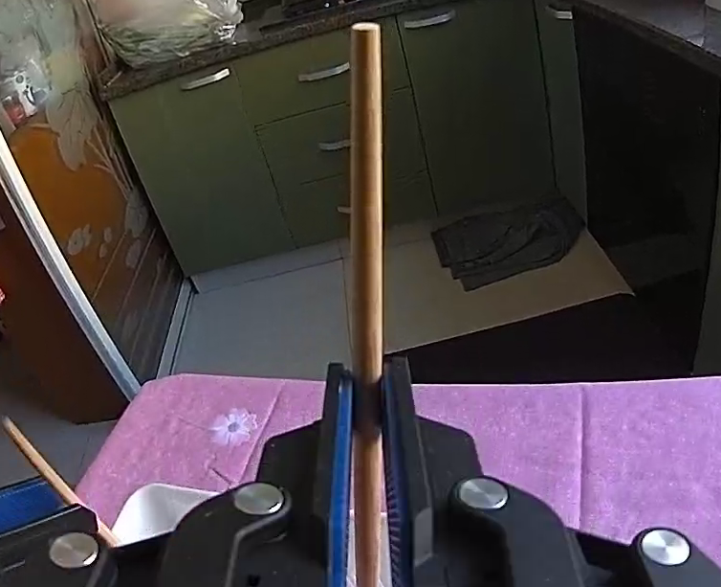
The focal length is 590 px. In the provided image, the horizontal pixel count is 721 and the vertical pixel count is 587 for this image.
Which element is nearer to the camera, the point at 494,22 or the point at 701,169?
the point at 701,169

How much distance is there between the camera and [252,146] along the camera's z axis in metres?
1.679

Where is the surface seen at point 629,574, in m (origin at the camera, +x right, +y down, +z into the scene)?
(0.037, 0.039, 0.069)

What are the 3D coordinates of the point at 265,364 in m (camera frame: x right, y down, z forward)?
(-0.269, 0.203, 1.654)

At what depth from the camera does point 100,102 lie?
157.5 cm

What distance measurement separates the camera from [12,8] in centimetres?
113.9

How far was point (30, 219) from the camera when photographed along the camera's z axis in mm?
1126

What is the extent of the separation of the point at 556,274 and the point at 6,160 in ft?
4.749

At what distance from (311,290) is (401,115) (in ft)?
2.017

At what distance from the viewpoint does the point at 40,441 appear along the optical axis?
5.156 feet

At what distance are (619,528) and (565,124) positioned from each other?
143.7 centimetres

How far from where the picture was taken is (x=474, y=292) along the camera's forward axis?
1678 mm

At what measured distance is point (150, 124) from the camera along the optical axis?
1.597 metres

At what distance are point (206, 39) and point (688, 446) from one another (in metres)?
1.527

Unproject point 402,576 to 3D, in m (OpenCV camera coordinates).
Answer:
(0.006, 0.039, 0.074)

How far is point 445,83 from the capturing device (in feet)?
5.264

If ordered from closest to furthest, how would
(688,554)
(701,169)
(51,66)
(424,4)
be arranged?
(688,554)
(701,169)
(51,66)
(424,4)

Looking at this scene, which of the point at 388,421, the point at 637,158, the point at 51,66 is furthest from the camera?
the point at 51,66

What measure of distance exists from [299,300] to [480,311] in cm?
57.2

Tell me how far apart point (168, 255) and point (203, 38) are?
0.744 metres

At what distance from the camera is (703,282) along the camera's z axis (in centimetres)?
98.9

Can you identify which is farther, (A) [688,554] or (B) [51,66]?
(B) [51,66]

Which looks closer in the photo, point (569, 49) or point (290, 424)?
point (290, 424)
